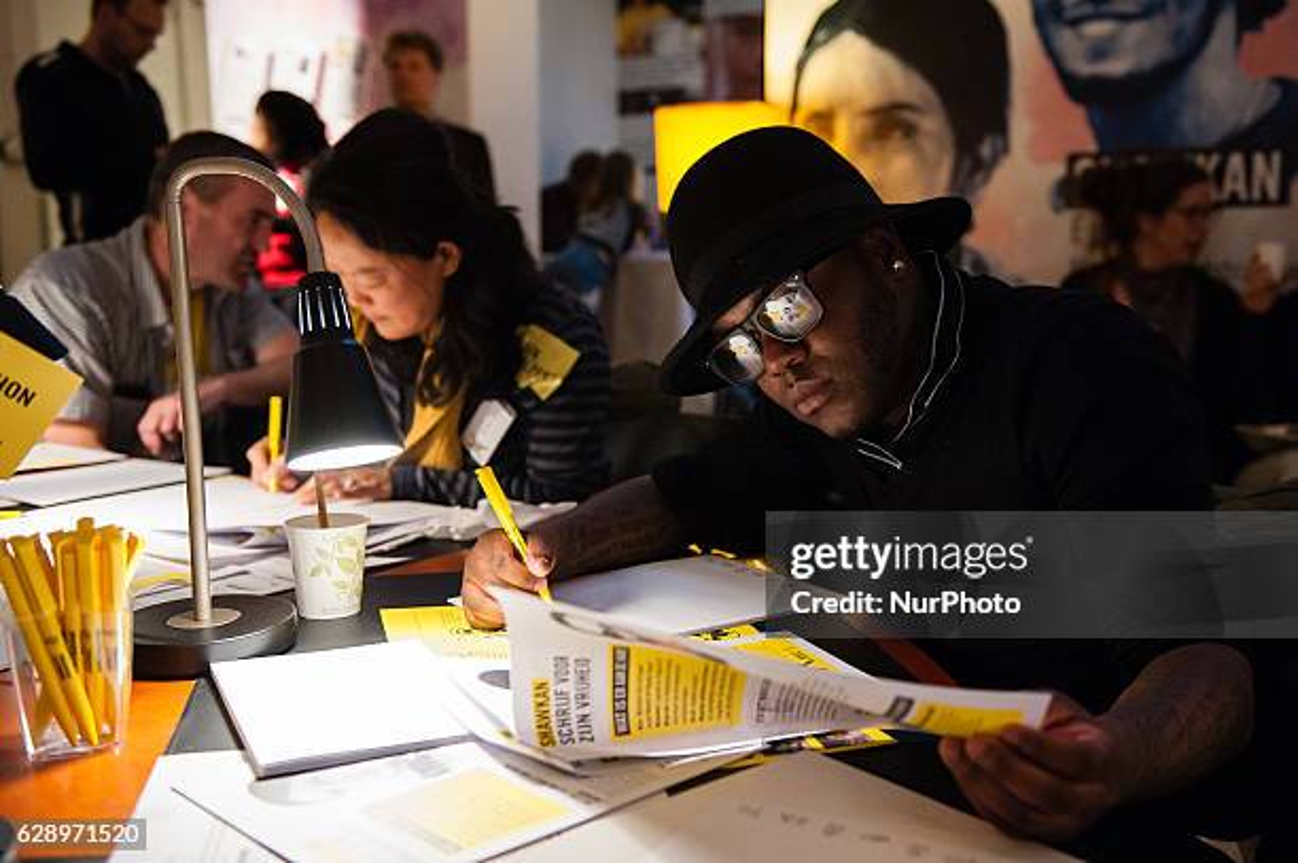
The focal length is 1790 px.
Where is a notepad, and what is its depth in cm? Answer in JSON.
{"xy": [336, 705], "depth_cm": 135.1}
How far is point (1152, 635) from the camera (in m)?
1.347
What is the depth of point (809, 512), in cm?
189.6
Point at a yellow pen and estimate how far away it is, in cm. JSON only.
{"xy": [90, 611], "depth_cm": 129.0}
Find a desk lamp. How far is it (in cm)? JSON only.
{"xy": [312, 442], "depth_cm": 141.1}
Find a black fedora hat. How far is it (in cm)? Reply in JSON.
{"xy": [775, 230], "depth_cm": 153.0}
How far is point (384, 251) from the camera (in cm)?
228.2
